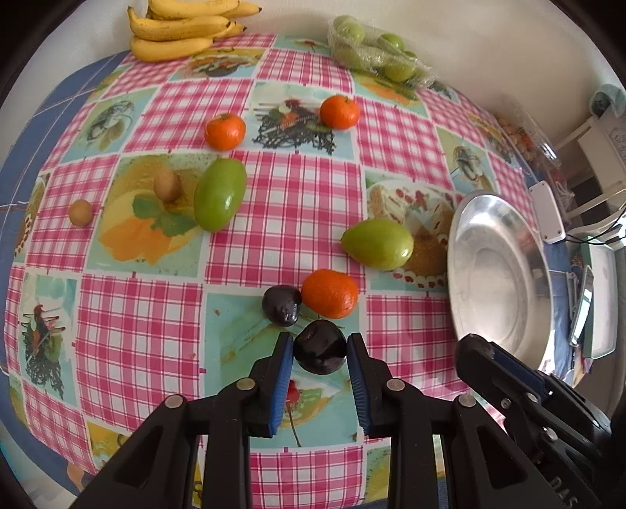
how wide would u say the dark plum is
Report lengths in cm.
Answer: 3.0 cm.
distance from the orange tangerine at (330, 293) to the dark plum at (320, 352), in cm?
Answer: 4.1 cm.
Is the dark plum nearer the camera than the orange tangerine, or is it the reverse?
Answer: The dark plum.
